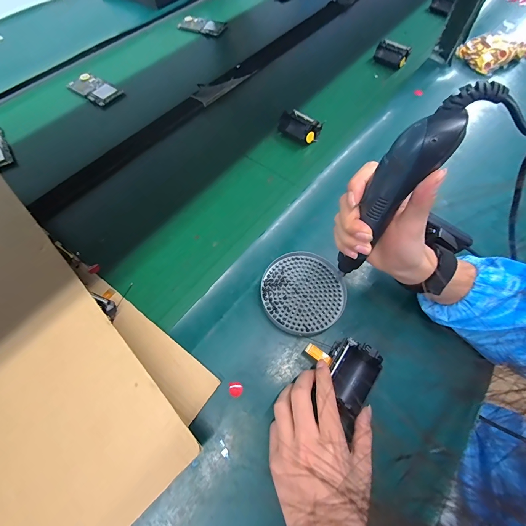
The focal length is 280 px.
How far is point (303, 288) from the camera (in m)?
0.388
